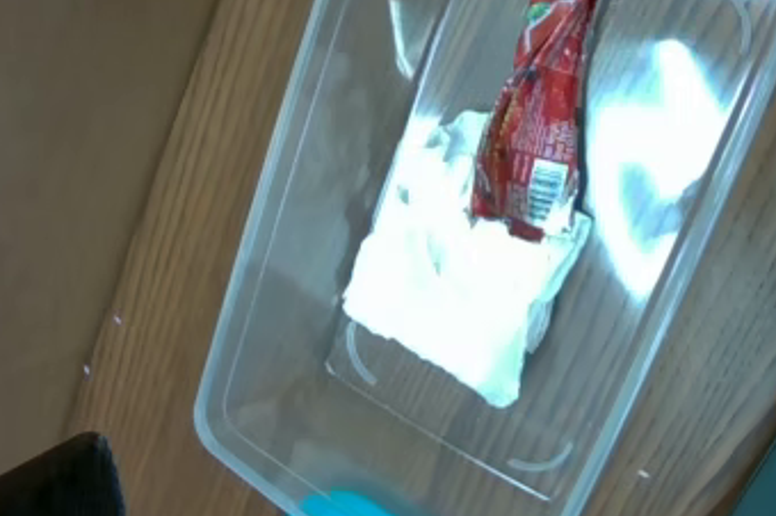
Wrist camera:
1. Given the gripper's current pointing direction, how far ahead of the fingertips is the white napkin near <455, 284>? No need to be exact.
0.28 metres
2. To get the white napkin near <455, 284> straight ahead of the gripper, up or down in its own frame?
down
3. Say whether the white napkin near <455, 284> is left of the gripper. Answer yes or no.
yes
